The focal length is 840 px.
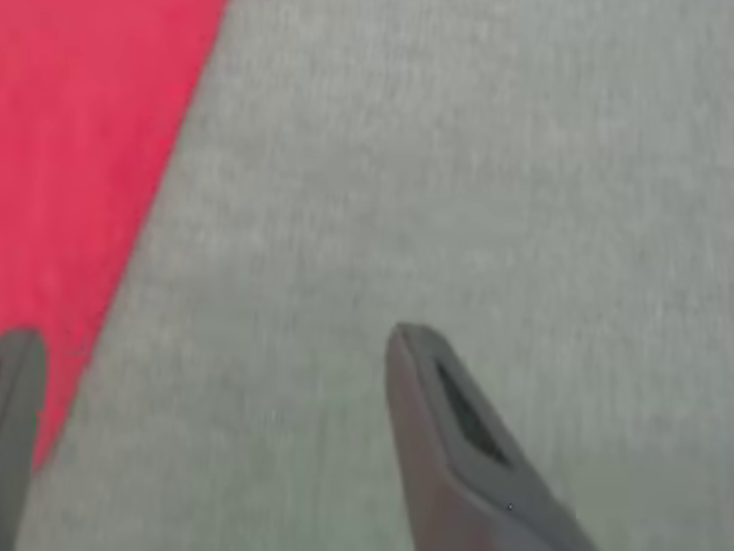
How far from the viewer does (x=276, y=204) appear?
0.761 feet

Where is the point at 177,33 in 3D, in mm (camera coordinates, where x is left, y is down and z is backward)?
(56, -73, -243)

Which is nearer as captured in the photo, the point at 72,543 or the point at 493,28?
the point at 72,543

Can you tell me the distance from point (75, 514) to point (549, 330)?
0.423 feet

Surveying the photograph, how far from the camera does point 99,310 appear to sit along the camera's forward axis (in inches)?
8.21

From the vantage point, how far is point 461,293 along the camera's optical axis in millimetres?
233

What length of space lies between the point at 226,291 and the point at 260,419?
34 mm

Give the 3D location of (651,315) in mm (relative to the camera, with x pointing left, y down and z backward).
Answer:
(-73, 10, -242)

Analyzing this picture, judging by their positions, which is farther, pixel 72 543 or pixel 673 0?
pixel 673 0

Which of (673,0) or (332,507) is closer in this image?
(332,507)

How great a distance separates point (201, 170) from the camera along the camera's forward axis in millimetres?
231

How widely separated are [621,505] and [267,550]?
86 mm

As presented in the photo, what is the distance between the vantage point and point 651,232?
0.825ft

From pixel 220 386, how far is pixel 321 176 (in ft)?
0.22

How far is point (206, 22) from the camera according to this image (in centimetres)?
24.6

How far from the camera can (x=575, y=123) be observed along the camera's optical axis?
26.1cm

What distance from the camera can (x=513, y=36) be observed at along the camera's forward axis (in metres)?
0.27
